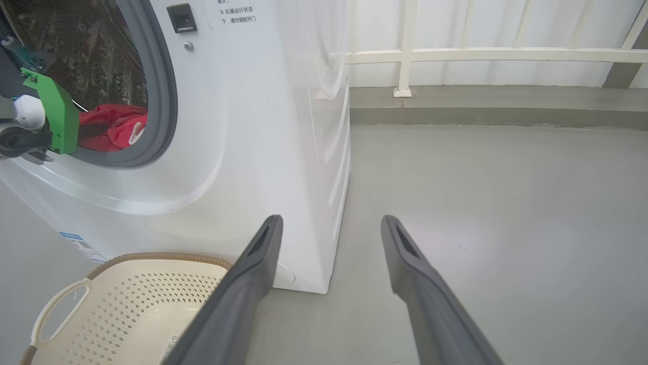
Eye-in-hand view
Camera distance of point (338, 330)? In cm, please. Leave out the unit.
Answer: 46.1
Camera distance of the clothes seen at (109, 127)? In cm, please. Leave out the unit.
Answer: 37.9
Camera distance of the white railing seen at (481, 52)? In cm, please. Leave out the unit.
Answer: 96.5
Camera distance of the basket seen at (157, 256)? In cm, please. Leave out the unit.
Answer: 44.8
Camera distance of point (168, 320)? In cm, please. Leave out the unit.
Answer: 50.0
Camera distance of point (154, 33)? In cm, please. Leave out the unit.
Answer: 23.2
